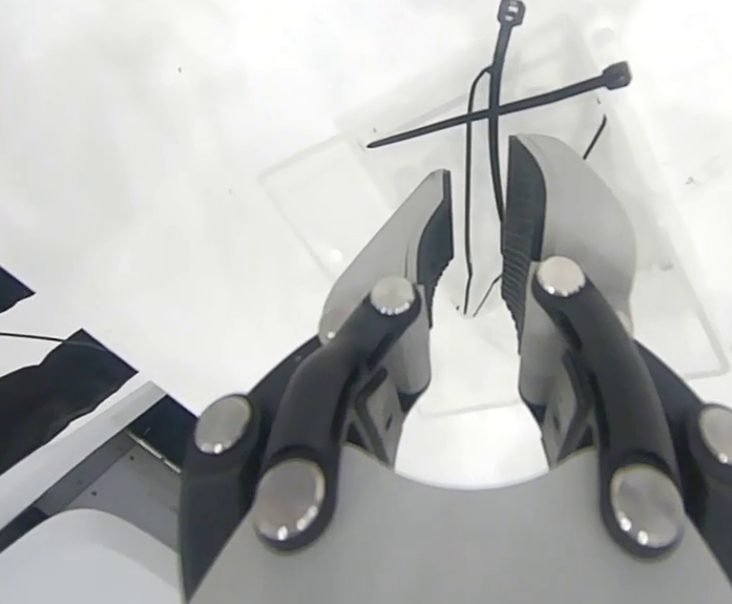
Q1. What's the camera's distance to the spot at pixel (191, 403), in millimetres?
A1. 317

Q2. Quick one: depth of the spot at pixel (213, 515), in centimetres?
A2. 7.7

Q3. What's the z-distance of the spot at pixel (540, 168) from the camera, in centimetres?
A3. 9.9

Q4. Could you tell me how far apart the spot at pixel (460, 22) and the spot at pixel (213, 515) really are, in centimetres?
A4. 12.1

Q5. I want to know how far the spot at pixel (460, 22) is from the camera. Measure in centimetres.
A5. 11.8

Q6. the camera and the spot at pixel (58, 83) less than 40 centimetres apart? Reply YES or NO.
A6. YES

